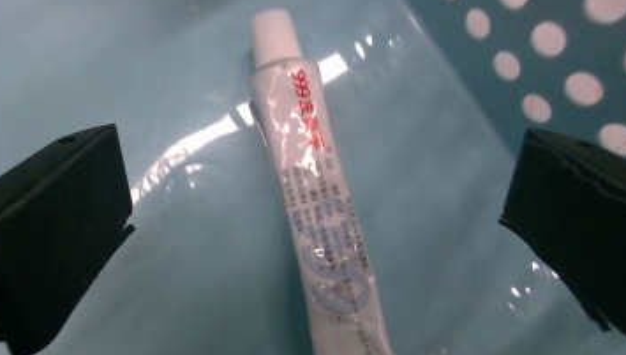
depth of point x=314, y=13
About 0.129 metres
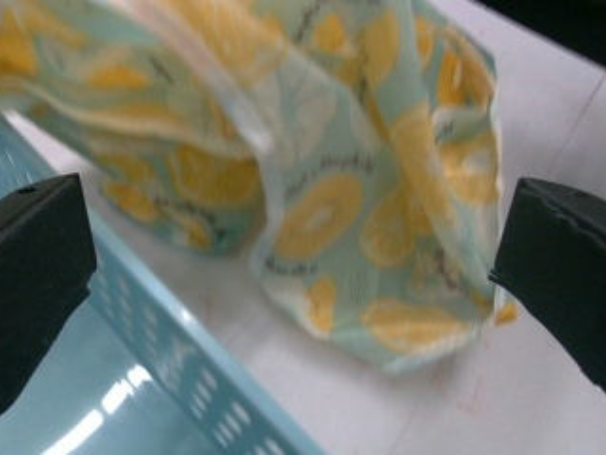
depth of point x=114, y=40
About 0.144 metres
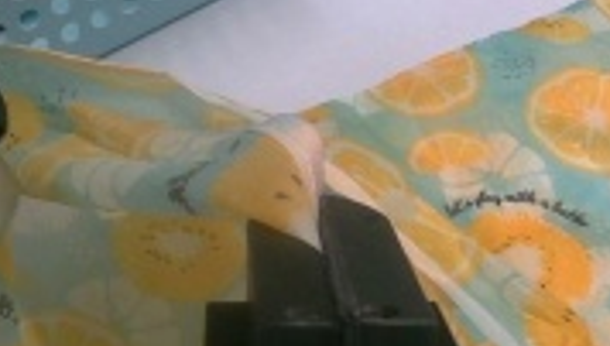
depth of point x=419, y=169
About 0.290 metres
